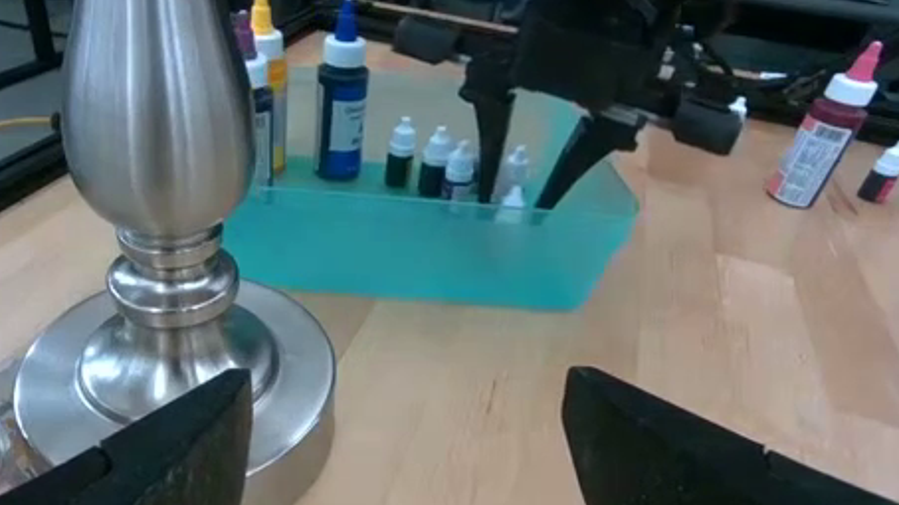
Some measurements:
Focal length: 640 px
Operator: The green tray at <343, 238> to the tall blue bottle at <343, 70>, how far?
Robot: around 14.4 centimetres
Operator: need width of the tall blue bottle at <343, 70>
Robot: around 3.3 centimetres
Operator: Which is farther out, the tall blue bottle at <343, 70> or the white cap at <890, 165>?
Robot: the white cap
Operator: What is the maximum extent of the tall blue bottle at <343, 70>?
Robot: around 11.6 centimetres
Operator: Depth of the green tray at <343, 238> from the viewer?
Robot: around 33.4 centimetres
